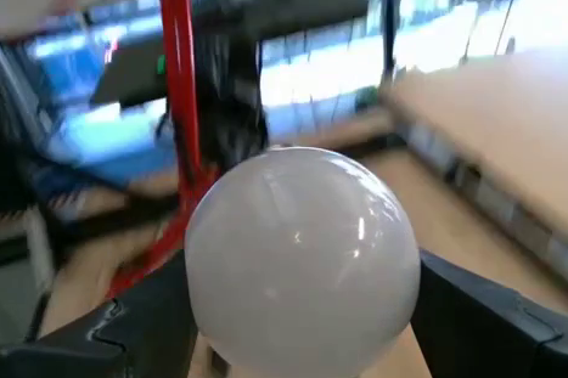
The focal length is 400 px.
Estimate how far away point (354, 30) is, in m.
1.037
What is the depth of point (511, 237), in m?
0.603
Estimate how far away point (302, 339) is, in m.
0.084
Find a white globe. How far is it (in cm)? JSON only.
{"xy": [299, 259], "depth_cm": 8.1}
